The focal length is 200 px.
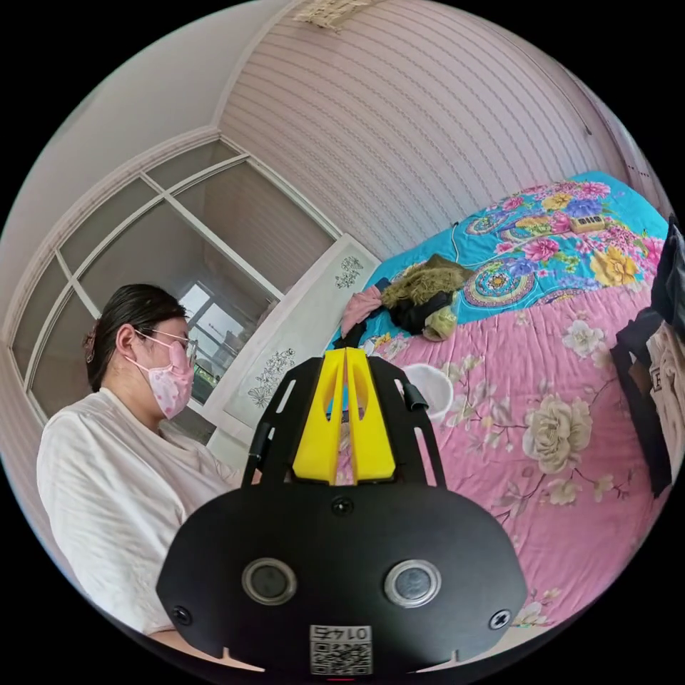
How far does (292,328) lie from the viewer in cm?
129.3

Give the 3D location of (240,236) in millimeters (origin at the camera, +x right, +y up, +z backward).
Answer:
(-793, 900, -1335)

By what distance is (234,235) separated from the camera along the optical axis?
1.313 m

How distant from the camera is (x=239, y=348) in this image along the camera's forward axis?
121.4 centimetres

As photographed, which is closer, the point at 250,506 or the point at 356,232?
the point at 250,506

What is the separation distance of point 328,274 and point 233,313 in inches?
30.23

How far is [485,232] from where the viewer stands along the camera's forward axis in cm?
84.5

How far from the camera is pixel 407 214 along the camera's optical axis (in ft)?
4.431

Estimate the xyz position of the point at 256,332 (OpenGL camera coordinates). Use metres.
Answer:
(-0.521, 0.106, -1.179)

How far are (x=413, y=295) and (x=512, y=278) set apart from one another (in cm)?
41.7

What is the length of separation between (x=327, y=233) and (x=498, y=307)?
5.514 feet

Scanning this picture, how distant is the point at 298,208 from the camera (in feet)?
5.401

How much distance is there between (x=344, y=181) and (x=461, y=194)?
3.051ft

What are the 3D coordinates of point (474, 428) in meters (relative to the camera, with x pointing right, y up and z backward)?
(0.338, -0.197, -0.417)

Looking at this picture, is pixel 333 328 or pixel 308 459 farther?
pixel 333 328

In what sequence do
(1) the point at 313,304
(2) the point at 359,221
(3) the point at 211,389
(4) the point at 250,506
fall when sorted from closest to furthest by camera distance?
(4) the point at 250,506
(3) the point at 211,389
(1) the point at 313,304
(2) the point at 359,221

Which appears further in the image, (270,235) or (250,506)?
(270,235)

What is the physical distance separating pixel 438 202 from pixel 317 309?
1237 millimetres

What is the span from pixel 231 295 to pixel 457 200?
175.6 cm

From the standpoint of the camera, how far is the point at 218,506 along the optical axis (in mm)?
41

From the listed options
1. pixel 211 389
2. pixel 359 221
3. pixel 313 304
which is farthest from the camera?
pixel 359 221

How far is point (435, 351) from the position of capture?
68.3cm

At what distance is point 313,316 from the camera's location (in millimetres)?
1379
